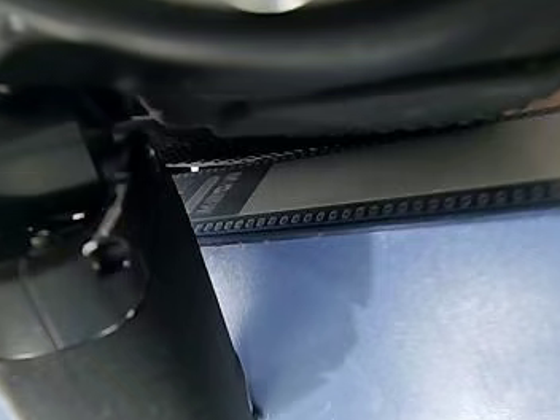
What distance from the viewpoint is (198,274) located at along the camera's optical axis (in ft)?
0.246

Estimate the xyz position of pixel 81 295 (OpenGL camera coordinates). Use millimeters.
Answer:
(-26, -11, -60)

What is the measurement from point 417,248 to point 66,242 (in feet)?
0.251

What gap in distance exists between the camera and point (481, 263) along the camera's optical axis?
10.6cm

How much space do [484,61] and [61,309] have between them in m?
0.058

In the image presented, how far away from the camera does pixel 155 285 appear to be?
0.066 metres

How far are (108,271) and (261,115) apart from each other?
1.13 inches

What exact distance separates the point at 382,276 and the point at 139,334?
7.1cm

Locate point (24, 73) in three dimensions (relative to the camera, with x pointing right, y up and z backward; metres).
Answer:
(-0.029, 0.015, -0.056)

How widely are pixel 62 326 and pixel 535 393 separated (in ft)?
0.360

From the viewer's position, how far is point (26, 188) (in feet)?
0.195

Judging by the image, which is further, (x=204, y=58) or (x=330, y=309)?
(x=330, y=309)

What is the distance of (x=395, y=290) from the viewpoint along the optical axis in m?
0.119

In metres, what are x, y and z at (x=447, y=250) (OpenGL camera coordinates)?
(0.036, -0.009, -0.107)

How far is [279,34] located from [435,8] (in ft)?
0.052

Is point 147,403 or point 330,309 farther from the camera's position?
point 330,309

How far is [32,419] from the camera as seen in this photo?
0.066 metres

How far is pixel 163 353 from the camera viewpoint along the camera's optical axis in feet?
0.221

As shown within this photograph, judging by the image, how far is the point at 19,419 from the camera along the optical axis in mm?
67

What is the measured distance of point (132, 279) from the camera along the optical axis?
63 millimetres

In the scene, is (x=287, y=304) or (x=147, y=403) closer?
(x=147, y=403)
